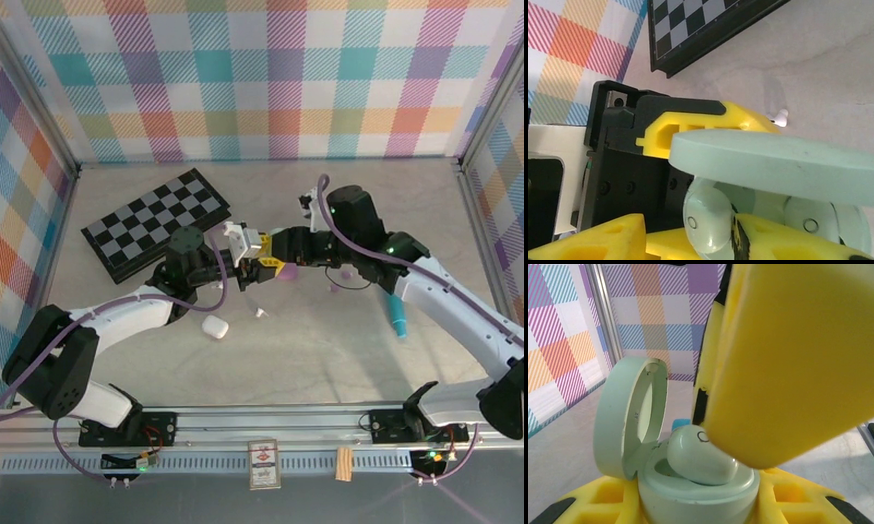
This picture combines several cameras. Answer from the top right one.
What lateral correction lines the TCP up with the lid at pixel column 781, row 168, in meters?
right 0.019 m
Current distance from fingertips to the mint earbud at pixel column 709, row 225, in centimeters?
0.7 cm
